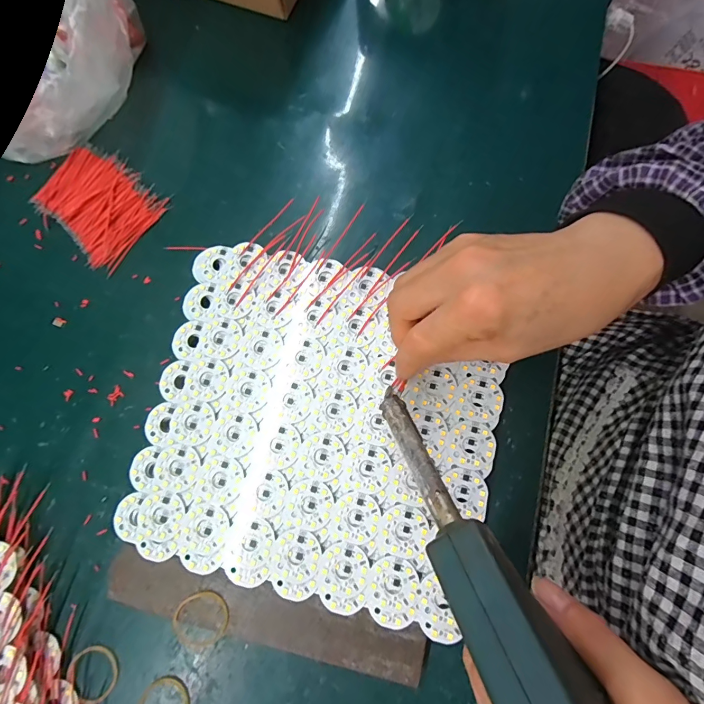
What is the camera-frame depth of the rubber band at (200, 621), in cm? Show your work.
Edge pixels: (200, 590), (200, 651)
Physical size parallel to the image plane ≈ 3.7 cm
Apparent size = 651 − 590 = 61 px
Focal length ≈ 400 px
Depth = focal length × physical size / apparent size = 400 × 3.7 / 61 = 24.3 cm
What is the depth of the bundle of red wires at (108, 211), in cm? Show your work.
Edge pixels: (55, 170), (138, 240)
Physical size parallel to the image plane ≈ 9.0 cm
Apparent size = √((138 − 55)² + (240 − 170)²) = 109 px
Depth = focal length × physical size / apparent size = 400 × 9.0 / 109 = 33.0 cm
